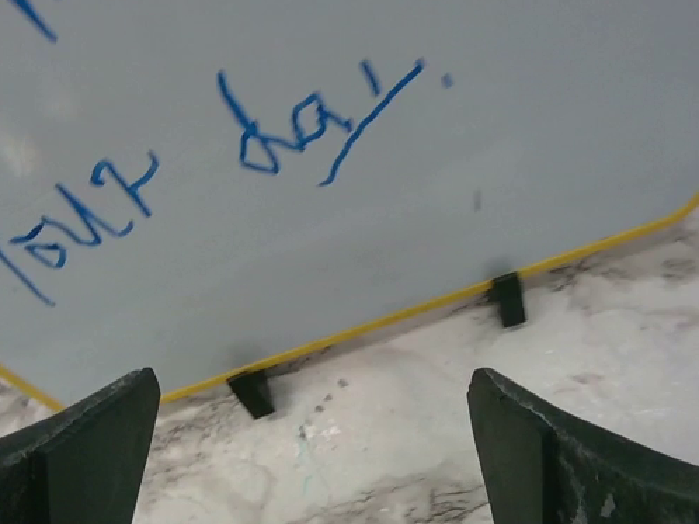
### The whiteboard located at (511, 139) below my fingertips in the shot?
No.

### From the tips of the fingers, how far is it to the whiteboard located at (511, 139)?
My estimate: 12.8 centimeters.

